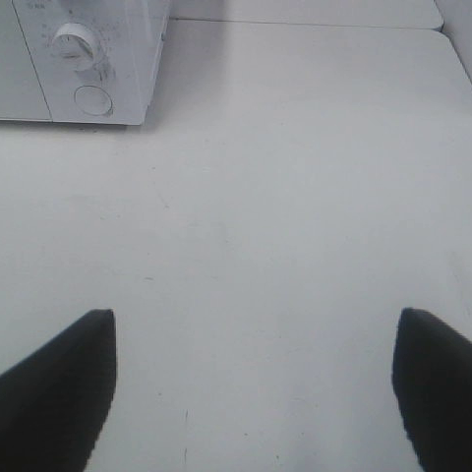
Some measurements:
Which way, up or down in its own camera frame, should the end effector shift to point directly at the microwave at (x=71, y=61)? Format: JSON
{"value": "up"}
